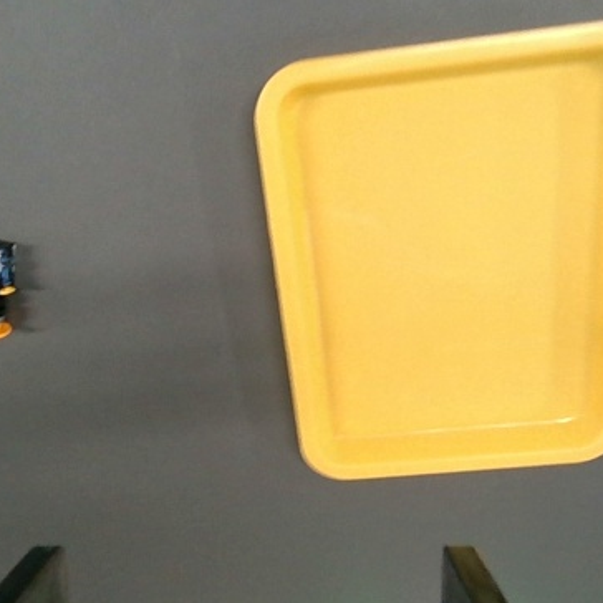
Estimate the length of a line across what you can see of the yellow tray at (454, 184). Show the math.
Real span ≈ 33.3 cm
Edges: (450, 42), (504, 466)
Span in the image = √((504 - 450)² + (466 - 42)²) = 427 px
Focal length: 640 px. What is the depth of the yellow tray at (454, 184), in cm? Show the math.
Distance = focal length · real span / span in the image = 640 · 33.3 / 427 = 49.9 cm
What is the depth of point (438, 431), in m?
0.56
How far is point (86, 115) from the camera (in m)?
0.47
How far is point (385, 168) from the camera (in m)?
0.47
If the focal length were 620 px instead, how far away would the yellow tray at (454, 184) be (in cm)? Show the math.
Distance = focal length · real span / span in the image = 620 · 33.3 / 427 = 48.4 cm
